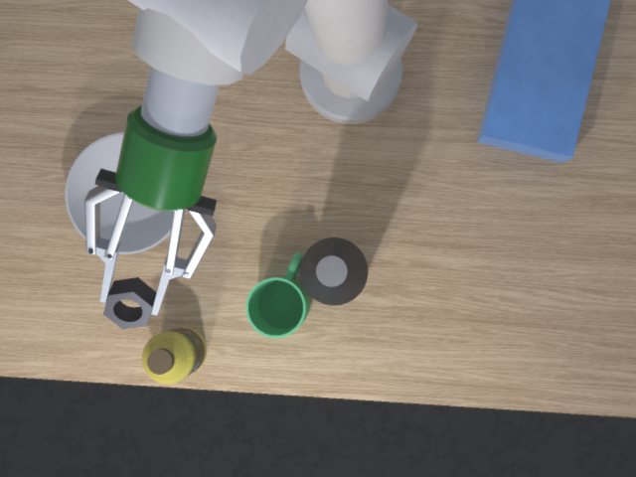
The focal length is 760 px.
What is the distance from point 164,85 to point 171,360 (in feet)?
1.503

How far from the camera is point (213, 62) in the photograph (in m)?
0.500

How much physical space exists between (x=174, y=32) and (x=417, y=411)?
1615mm

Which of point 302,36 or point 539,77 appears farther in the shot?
point 539,77

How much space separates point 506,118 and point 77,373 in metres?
0.669

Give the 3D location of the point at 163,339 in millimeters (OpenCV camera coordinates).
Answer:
(-190, 124, 933)

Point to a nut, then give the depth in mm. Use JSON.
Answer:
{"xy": [134, 293], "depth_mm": 640}

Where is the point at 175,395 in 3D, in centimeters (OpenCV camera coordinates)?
(-37.2, 40.9, 198.1)

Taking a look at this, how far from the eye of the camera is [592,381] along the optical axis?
1.010 m

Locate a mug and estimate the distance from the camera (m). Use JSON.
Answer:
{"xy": [278, 303], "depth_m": 1.027}

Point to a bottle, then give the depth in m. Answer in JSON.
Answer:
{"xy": [334, 271], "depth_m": 0.729}

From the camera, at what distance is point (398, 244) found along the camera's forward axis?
102.8 cm

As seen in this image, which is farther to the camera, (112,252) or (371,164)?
(371,164)

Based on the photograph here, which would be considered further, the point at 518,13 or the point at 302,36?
the point at 518,13

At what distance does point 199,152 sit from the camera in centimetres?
55.1

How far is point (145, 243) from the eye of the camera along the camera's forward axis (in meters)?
1.008

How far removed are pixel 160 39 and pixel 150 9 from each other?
0.020 meters

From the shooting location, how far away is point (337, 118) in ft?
3.309

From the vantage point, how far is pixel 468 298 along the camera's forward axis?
1.021 metres

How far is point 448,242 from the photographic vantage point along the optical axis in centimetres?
102.6
